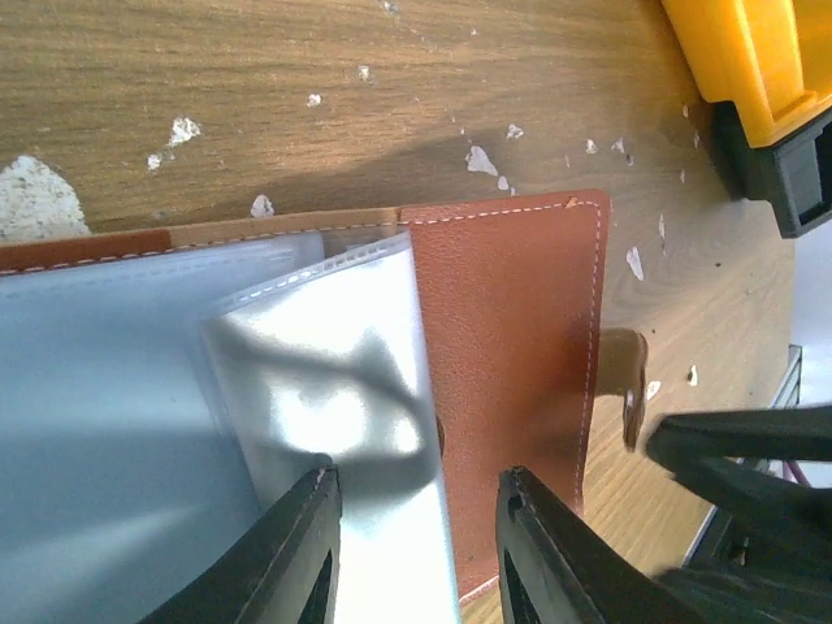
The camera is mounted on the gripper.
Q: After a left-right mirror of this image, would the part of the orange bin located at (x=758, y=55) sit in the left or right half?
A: left
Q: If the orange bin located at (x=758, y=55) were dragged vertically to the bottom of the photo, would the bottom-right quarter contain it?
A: yes
